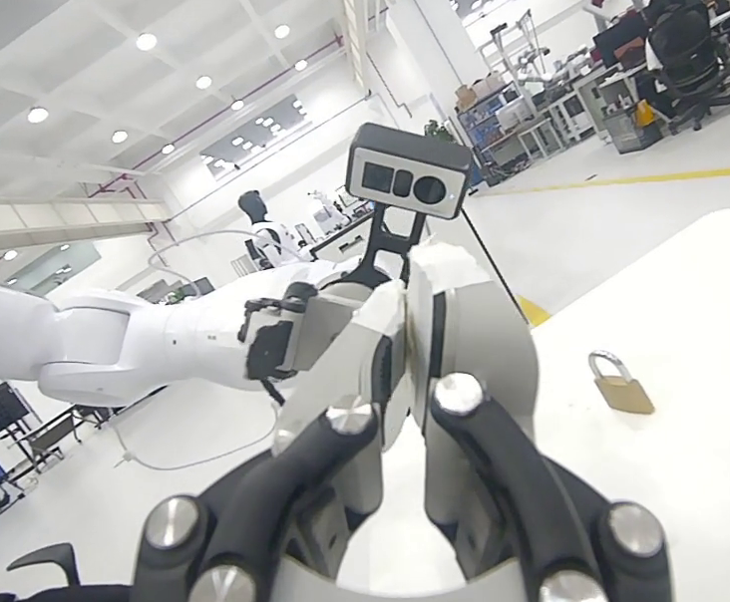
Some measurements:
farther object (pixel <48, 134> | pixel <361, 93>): pixel <361, 93>
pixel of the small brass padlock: <624, 383>
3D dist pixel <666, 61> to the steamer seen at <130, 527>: not visible
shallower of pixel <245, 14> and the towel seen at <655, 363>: can't see any towel
